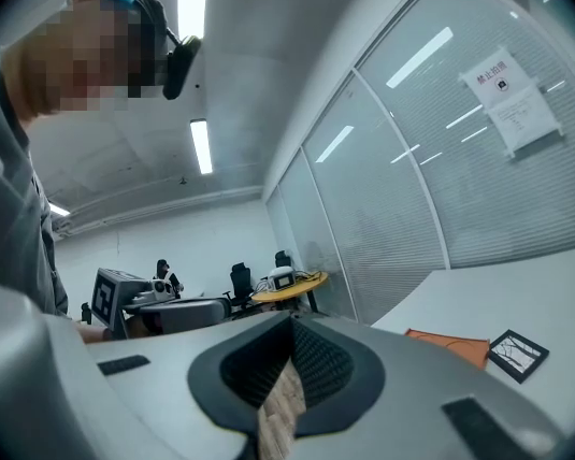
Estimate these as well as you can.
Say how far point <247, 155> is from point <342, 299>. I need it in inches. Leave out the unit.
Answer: 131.6
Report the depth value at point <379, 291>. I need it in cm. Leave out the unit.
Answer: 131.6
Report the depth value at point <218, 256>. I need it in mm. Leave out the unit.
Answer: 3455
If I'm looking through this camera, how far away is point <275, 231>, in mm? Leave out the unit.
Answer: 3613
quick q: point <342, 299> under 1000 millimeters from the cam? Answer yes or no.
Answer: No.
